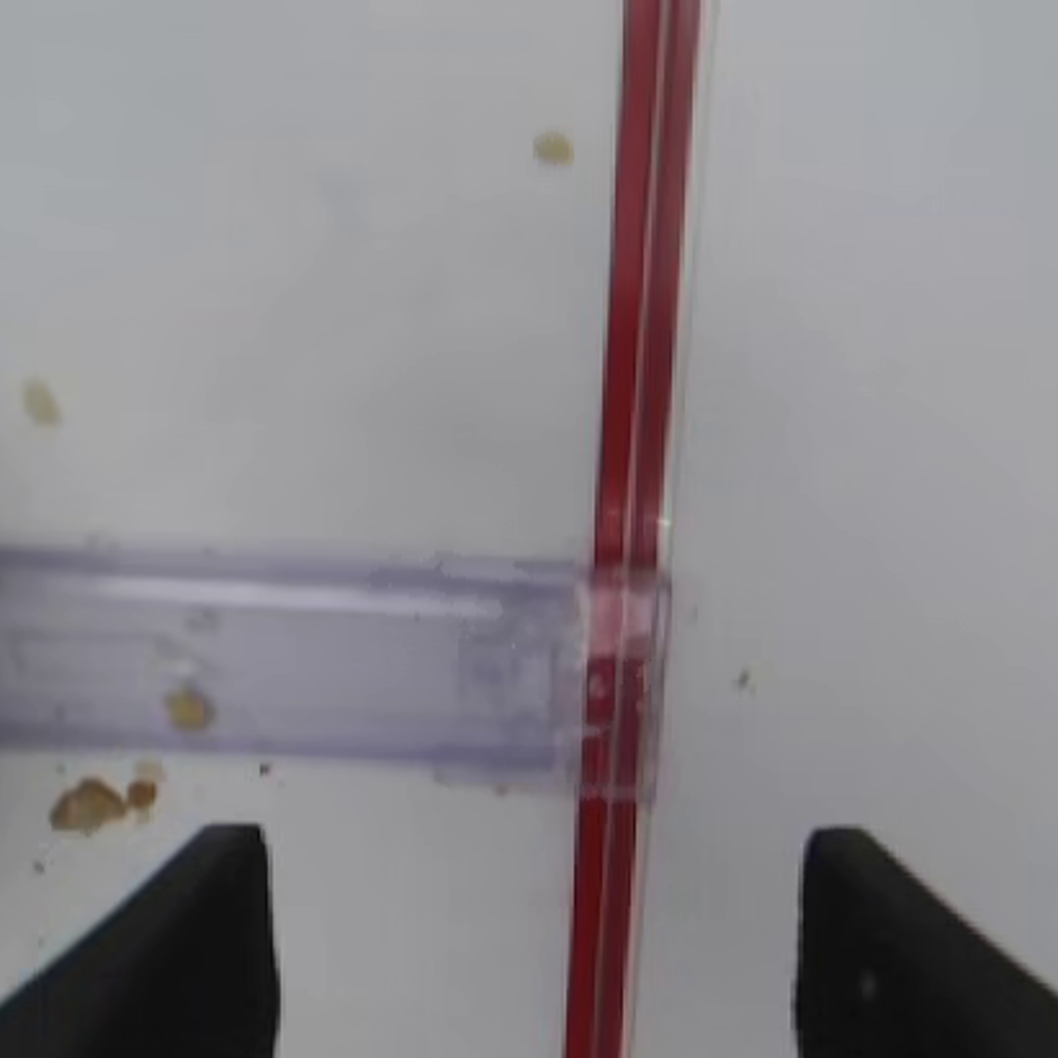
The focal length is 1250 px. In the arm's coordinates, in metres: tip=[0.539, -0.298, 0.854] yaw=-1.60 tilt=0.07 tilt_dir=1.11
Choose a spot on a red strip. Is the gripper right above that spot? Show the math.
Red strip: at (624, 621)
Where the gripper would land: (568, 601)
Gap right in the image ≈ 0.009 m
Gap up in the image ≈ -0.003 m
Image right, in the arm's axes = (cos(yaw), sin(yaw)) = (cos(-1.60), sin(-1.60)) = (-0.029, -1.000)
Image up, in the arm's axes = (-sin(yaw), cos(yaw)) = (1.000, -0.029)
Move = gap right × image right + gap up × image up = 0.009 × (-0.029, -1.000) + (-0.003) × (1.000, -0.029) = (-0.003, -0.009) m
New position = tip + move = (0.539, -0.298) + (-0.003, -0.009) = (0.536, -0.307) m
Distance to move = √((-0.003)² + (-0.009)²) = 0.009 m
Lined up (within 0.02 m)? 0.009 < 0.02, so yes
